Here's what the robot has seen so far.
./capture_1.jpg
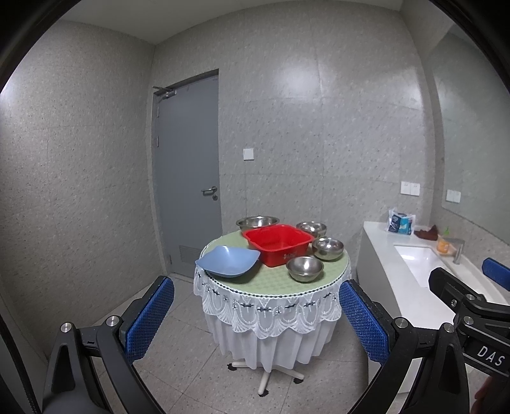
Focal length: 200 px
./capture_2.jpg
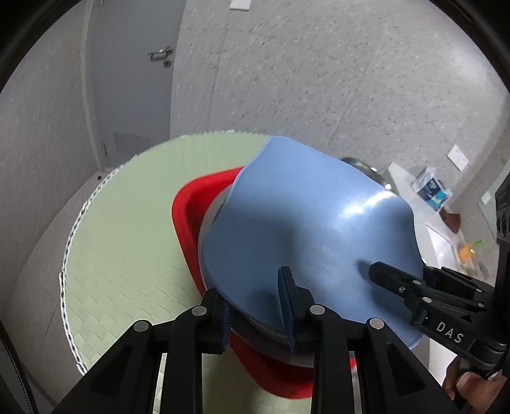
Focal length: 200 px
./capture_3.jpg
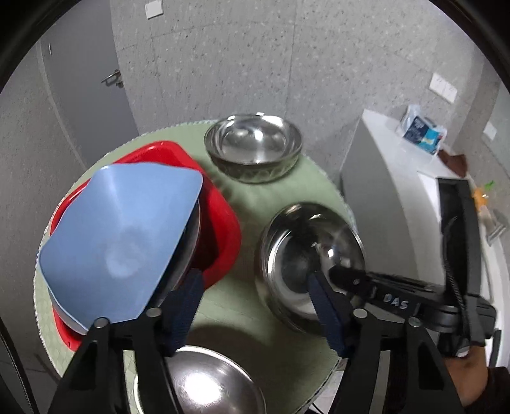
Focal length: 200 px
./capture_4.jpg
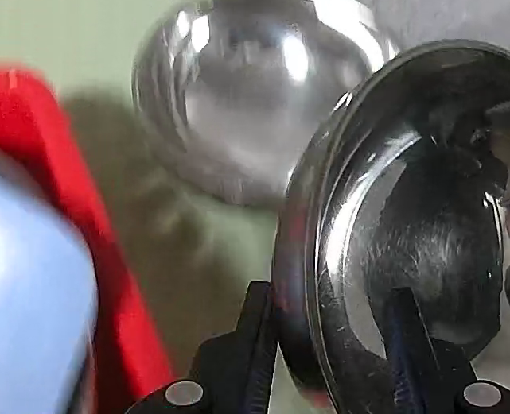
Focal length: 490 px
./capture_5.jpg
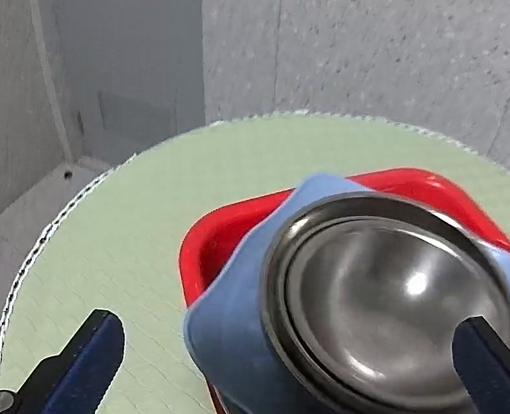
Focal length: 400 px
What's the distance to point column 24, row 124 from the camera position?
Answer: 151.6 centimetres
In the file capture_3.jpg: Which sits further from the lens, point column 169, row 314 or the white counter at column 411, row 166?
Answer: The white counter at column 411, row 166
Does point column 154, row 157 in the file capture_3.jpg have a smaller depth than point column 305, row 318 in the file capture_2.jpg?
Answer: No
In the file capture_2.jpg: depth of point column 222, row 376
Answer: 17.2 centimetres
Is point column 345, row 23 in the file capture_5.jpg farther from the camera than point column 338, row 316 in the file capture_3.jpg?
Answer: Yes
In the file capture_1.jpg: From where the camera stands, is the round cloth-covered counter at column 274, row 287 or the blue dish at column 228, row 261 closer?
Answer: The round cloth-covered counter
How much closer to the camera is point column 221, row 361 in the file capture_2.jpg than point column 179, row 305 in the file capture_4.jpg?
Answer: 10.7 centimetres
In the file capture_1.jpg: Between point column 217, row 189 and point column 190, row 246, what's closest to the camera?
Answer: Point column 217, row 189
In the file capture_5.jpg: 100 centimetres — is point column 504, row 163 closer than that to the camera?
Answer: Yes
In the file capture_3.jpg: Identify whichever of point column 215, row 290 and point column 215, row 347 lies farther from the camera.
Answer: Point column 215, row 290
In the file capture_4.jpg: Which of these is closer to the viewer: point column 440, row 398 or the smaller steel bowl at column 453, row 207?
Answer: Point column 440, row 398
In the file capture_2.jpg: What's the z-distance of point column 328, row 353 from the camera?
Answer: 5.3 centimetres
